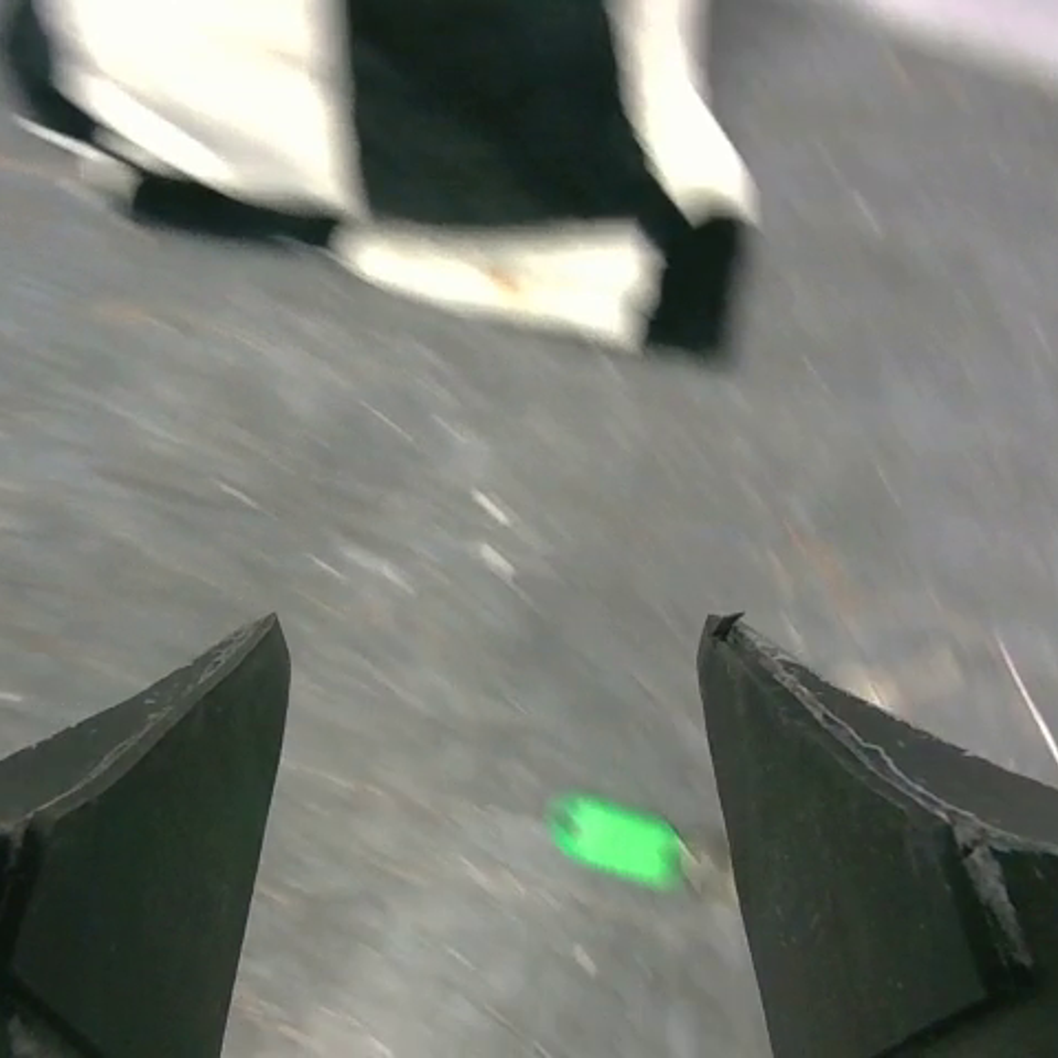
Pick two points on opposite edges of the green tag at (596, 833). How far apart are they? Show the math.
Real size ≈ 5.0 cm
Edges: (549, 818), (679, 861)
Size in the image = √((679 - 549)² + (861 - 818)²) = 137 px
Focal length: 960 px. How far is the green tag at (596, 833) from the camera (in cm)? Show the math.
Distance = focal length × real size / size in the image = 960 × 5.0 / 137 = 35.0 cm
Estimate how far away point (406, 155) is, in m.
0.420
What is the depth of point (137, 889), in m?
0.088
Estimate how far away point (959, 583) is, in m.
0.376
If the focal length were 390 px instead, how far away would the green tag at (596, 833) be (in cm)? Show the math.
Distance = focal length × real size / size in the image = 390 × 5.0 / 137 = 14.2 cm
